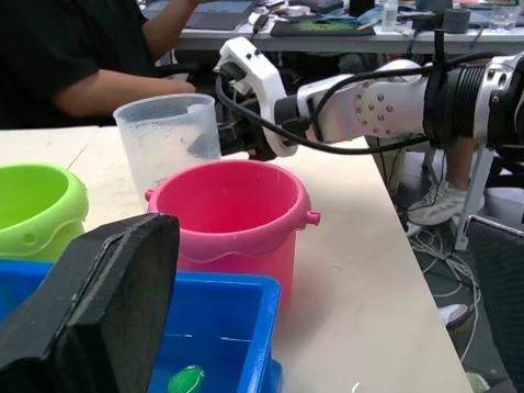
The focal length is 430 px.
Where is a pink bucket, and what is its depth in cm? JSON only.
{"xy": [241, 210], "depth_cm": 34.8}
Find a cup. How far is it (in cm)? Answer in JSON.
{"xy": [169, 131], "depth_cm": 38.1}
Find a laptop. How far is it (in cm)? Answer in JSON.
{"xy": [225, 14], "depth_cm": 114.5}
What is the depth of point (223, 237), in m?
0.27
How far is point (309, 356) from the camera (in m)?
0.30
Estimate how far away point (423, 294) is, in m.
0.35
